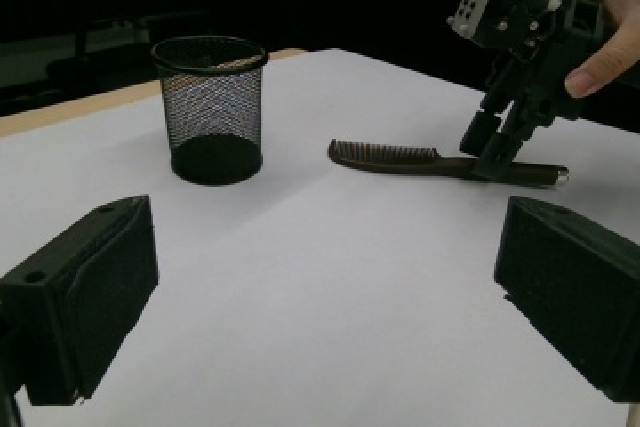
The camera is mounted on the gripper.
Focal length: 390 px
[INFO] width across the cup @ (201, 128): 7.5 centimeters.
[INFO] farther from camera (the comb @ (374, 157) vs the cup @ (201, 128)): The comb.
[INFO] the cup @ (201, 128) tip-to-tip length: 12.6 centimeters.
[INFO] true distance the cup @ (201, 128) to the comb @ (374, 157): 16.6 centimeters.
